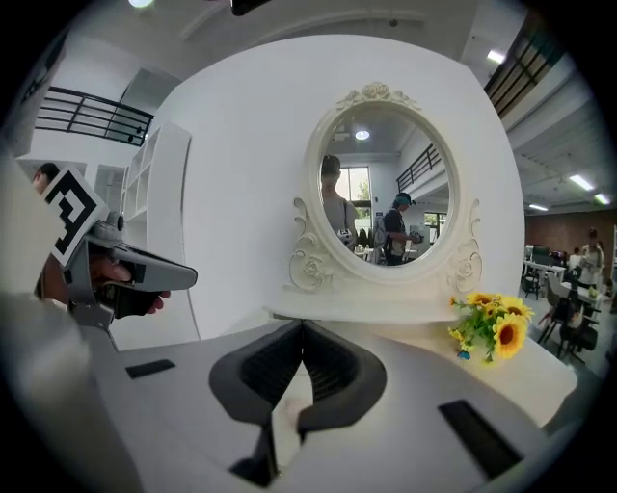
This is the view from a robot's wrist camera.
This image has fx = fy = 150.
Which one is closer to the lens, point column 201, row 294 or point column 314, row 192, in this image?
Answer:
point column 314, row 192
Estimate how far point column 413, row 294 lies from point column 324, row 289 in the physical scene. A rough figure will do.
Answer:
~28 centimeters
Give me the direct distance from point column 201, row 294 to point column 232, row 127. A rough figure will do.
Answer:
~104 centimeters
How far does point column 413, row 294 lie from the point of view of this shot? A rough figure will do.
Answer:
~38 centimeters
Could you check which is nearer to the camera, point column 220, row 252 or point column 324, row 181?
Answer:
point column 324, row 181
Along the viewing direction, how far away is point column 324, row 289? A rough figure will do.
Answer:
~46 centimeters
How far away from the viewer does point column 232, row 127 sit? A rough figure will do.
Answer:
~63 centimeters
